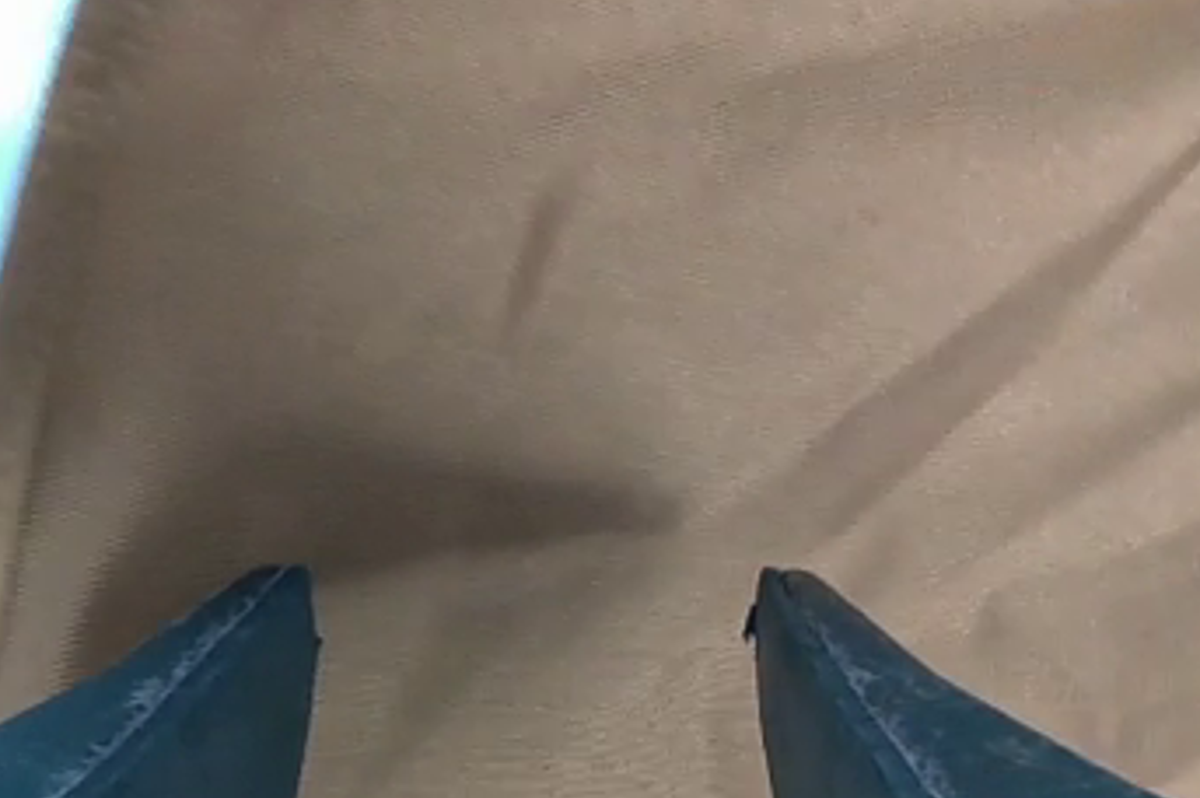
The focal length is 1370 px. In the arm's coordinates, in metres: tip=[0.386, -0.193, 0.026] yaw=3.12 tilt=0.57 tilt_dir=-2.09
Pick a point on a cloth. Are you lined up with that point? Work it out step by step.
Cloth: pixel (1002, 106)
Where the gripper would land: (502, 538)
Gap right in the image ≈ 0.060 m
Gap up in the image ≈ 0.047 m
Image right, in the arm's axes = (cos(yaw), sin(yaw)) = (cos(3.12), sin(3.12)) = (-1.000, 0.022)
Image up, in the arm's axes = (-sin(yaw), cos(yaw)) = (-0.022, -1.000)
Move = gap right · image right + gap up · image up = 0.060 · (-1.000, 0.022) + 0.047 · (-0.022, -1.000) = (-0.061, -0.046) m
Target = tip + move = (0.386, -0.193) + (-0.061, -0.046) = (0.325, -0.239) m
Length of the move = √((-0.061)² + (-0.046)²) = 0.076 m
Lined up (within 0.02 m)? 0.076 ≥ 0.02, so no
